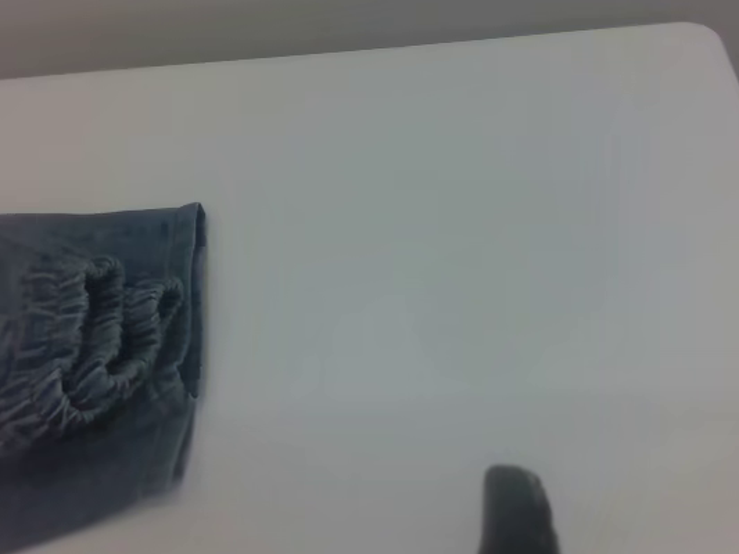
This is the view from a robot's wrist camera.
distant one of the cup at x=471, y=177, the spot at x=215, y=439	can't see any cup
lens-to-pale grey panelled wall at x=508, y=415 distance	not in this picture
the table at x=477, y=237 camera range	57 cm
distance camera to the spot at x=311, y=216	60 cm
